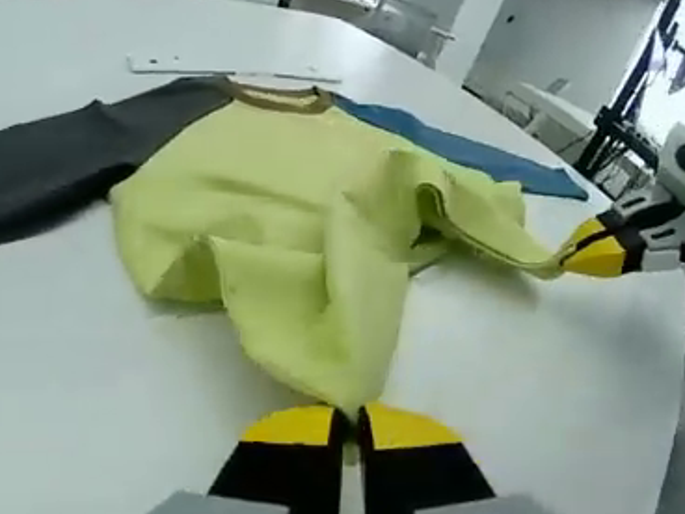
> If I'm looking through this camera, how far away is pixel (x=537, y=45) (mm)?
roughly 4043 mm
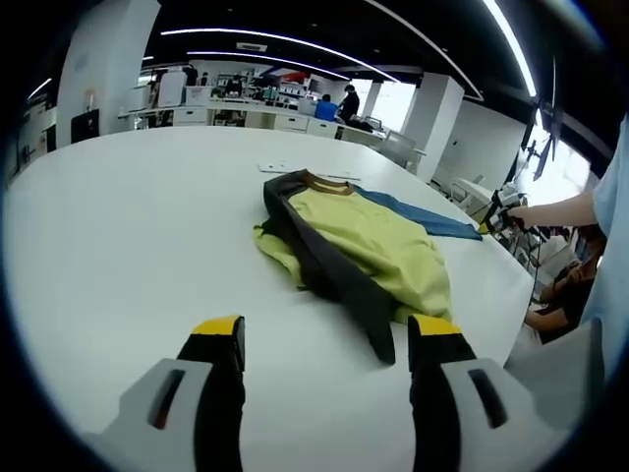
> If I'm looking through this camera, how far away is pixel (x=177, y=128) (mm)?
roughly 681 mm
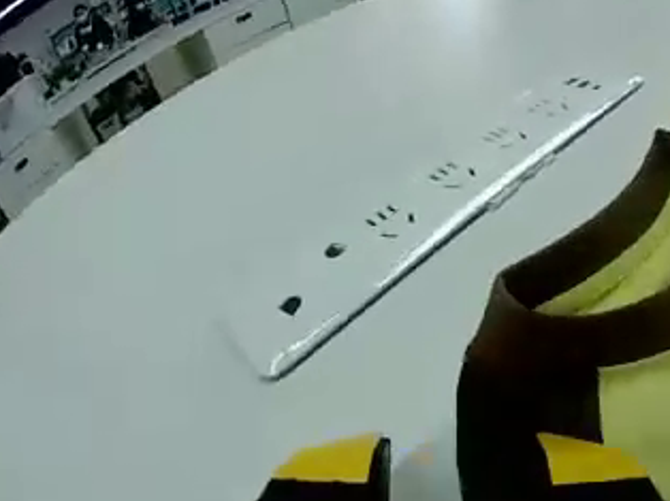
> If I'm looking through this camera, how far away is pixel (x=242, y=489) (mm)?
roughly 151 mm
